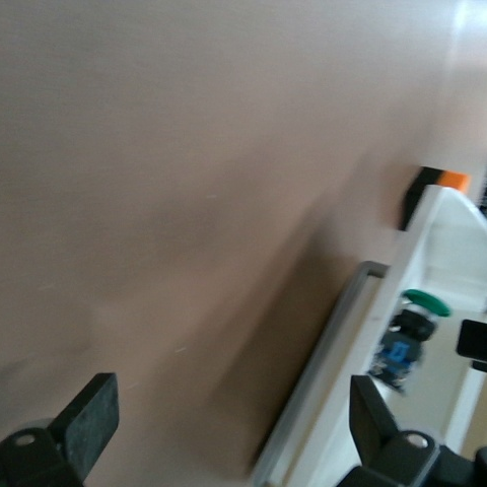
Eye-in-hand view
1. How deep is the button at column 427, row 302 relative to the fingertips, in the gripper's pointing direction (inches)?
5.8 inches
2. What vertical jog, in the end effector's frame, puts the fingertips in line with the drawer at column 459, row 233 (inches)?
Up 2.3 inches
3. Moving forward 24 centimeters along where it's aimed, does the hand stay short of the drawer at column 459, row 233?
Nope
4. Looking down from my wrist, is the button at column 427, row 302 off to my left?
Nope
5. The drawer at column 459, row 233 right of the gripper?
Yep
